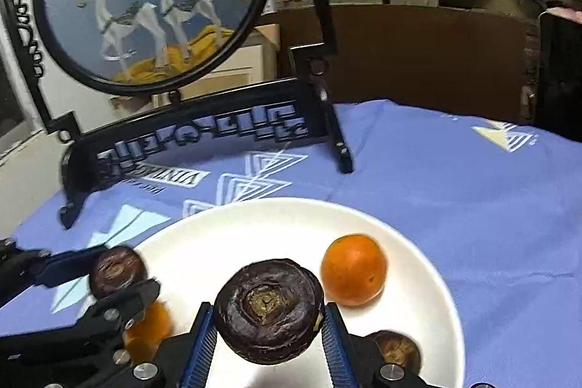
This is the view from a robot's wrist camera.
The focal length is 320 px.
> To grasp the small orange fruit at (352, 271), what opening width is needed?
I'd estimate 4.2 cm.
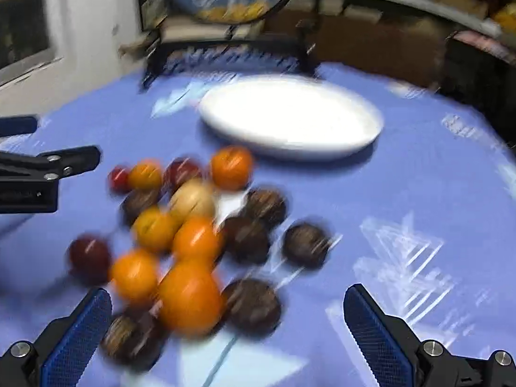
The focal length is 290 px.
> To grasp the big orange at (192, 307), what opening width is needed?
I'd estimate 3.7 cm.
